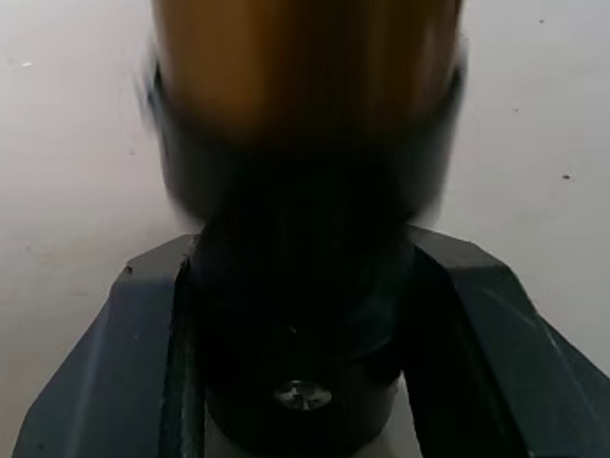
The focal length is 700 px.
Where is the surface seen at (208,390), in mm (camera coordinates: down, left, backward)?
(20, 12, -86)

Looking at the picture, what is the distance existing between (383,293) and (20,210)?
2.79 inches

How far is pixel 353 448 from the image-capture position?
3.77 inches

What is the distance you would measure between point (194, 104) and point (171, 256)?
0.082 feet

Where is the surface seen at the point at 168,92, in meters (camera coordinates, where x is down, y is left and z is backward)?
(-0.012, 0.012, -0.062)

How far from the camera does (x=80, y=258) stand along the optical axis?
0.113 metres

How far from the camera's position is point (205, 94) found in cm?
6.1

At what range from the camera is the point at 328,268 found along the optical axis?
2.86 inches

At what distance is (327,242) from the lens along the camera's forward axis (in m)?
0.071

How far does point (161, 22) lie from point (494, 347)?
43 mm

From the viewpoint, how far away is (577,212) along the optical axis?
13.1cm

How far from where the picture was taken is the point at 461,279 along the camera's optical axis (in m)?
0.076

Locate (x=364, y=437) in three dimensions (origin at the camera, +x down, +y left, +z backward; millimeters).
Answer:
(27, -8, -95)

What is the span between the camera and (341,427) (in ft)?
0.294

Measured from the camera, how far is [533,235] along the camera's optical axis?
0.416 feet
